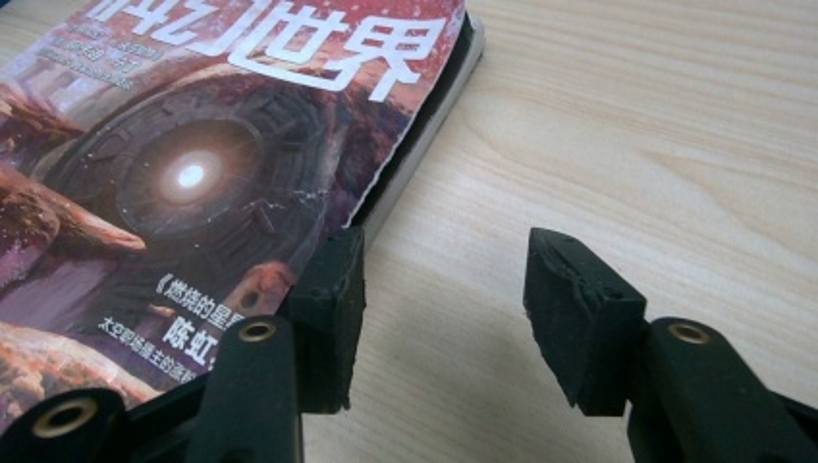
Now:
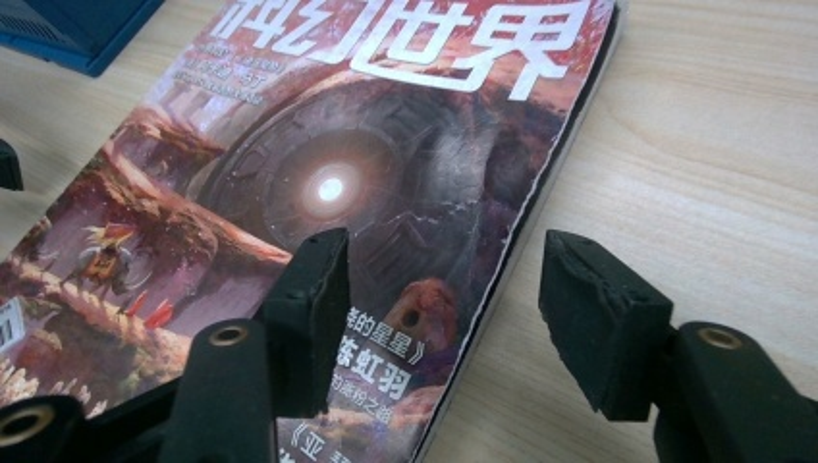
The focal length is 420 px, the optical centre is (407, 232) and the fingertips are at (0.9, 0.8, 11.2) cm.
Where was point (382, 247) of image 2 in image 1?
[233, 232]
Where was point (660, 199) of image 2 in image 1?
[498, 199]
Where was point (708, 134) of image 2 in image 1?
[543, 145]
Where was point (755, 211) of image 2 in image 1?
[572, 211]
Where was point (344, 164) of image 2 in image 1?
[208, 153]
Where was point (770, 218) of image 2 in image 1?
[583, 218]
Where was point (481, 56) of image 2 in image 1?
[350, 60]
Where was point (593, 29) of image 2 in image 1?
[444, 43]
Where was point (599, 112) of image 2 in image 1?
[455, 120]
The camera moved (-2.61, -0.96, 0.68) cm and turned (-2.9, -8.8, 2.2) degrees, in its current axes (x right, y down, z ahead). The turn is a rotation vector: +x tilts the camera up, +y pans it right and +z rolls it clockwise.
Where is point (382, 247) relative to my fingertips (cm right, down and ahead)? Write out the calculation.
Same point in image 1: (233, 232)
Lens distortion: small
Corrected for the turn = (233, 232) rotated by (2.9, 8.8, -2.2) degrees = (304, 216)
Parallax in x = 304 - 382 = -78 px
Pixels from centre = 304 - 407 = -103 px
Depth = (focal length * move right - pixels from centre * move ahead) / parallax = (420 * (-2.61) - (-103) * 0.68) / (-78) = (-1096.2 - (-70.04)) / (-78) = -1026.16 / (-78) = 13.2 cm
Right of the camera = (x - centre x) * depth / focal length = (382 - 407) * 13.2 / 420 = -0.8 cm
Down from the camera = (y - centre y) * depth / focal length = (247 - 232) * 13.2 / 420 = 0.5 cm
From the fingertips = (right, down, depth) - fingertips = (-0.8, 0.5, 13.2) - (0.9, 0.8, 11.2) = (-1.7, -0.3, 2.0) cm
Between the fingers? no
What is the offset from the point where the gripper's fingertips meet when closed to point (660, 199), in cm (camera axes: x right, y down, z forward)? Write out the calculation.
Same point in image 1: (498, 199)
Lens distortion: small
Corrected for the turn = (498, 199) rotated by (2.9, 8.8, -2.2) degrees = (567, 170)
Parallax in x = 567 - 660 = -93 px
Pixels from centre = 567 - 407 = 160 px
Depth = (focal length * move right - pixels from centre * move ahead) / parallax = (420 * (-2.61) - 160 * 0.68) / (-93) = (-1096.2 - 108.8) / (-93) = -1205 / (-93) = 13.0 cm
Right of the camera = (x - centre x) * depth / focal length = (660 - 407) * 13.0 / 420 = 7.8 cm
Down from the camera = (y - centre y) * depth / focal length = (199 - 232) * 13.0 / 420 = -1.0 cm
From the fingertips = (right, down, depth) - fingertips = (7.8, -1.0, 13.0) - (0.9, 0.8, 11.2) = (6.9, -1.8, 1.8) cm
Between the fingers? no
